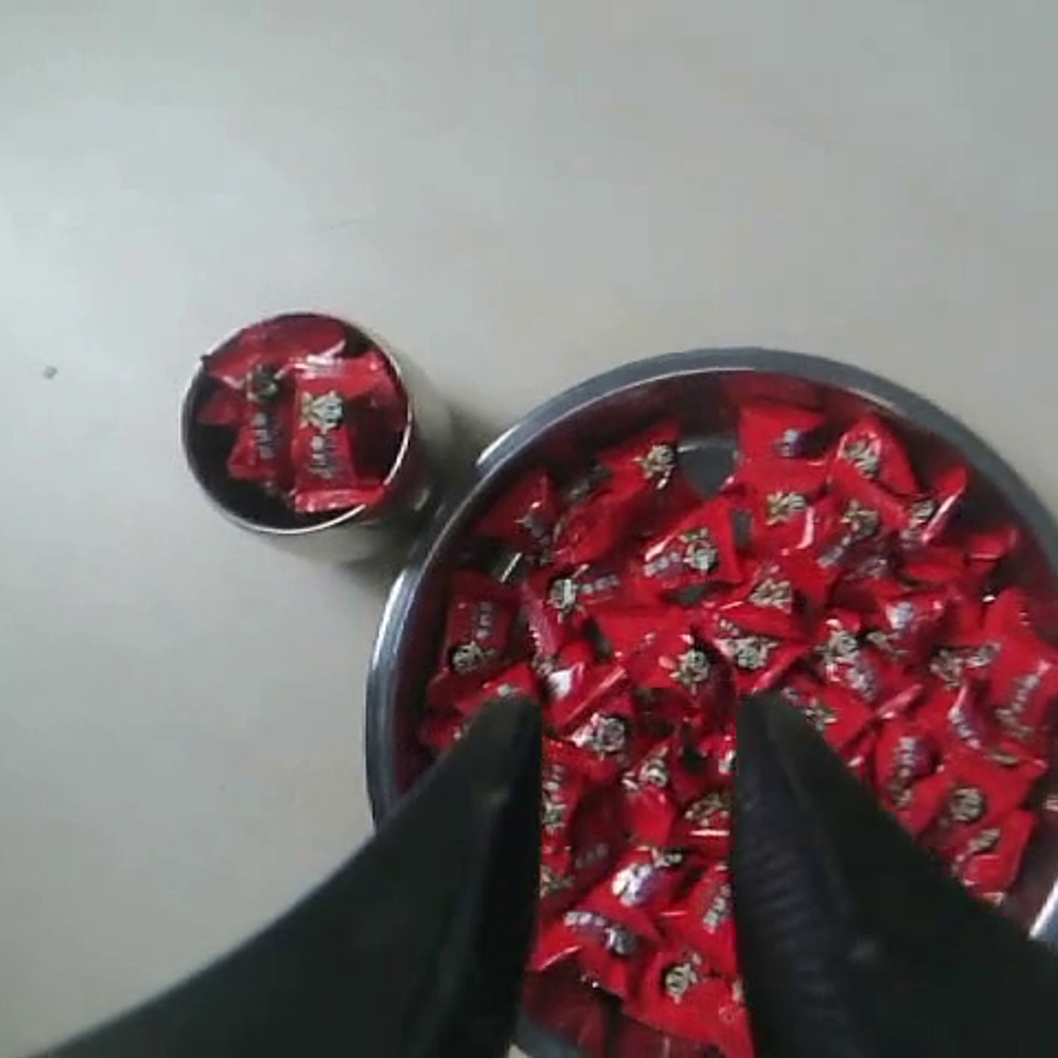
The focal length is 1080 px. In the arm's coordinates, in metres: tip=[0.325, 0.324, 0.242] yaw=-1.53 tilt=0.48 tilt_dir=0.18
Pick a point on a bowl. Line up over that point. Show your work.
Bowl: pixel (699, 386)
Spot straight below the gripper: (678, 670)
Gap right in the picture ≈ 0.006 m
Gap up in the picture ≈ 0.093 m
Picture right, in the arm's axes = (cos(yaw), sin(yaw)) = (cos(-1.53), sin(-1.53)) = (0.041, -0.999)
Picture up, in the arm's axes = (-sin(yaw), cos(yaw)) = (0.999, 0.041)
Move = gap right × picture right + gap up × picture up = 0.006 × (0.041, -0.999) + 0.093 × (0.999, 0.041) = (0.093, -0.002) m
Goal = tip + move = (0.325, 0.324) + (0.093, -0.002) = (0.418, 0.322) m
Length of the move = √(0.093² + (-0.002)²) = 0.093 m
Lined up before moving (within 0.02 m)? 0.093 ≥ 0.02, so no
